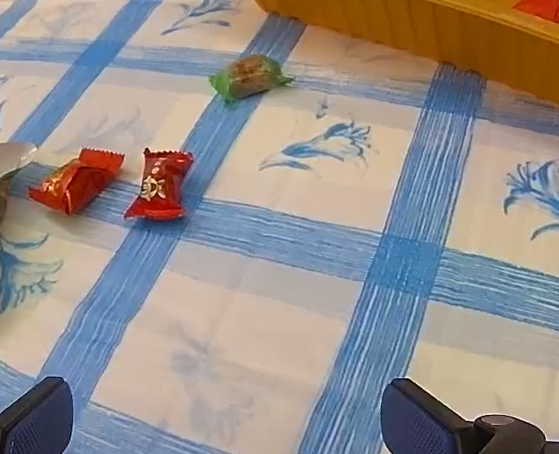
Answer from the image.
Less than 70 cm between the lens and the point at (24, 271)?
Yes
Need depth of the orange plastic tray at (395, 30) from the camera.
33.1 cm
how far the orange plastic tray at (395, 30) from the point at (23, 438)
29.7 cm
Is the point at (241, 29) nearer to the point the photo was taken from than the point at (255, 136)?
No
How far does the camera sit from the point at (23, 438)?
9.6 cm
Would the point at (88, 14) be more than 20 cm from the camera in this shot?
Yes
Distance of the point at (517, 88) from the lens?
31.5 cm
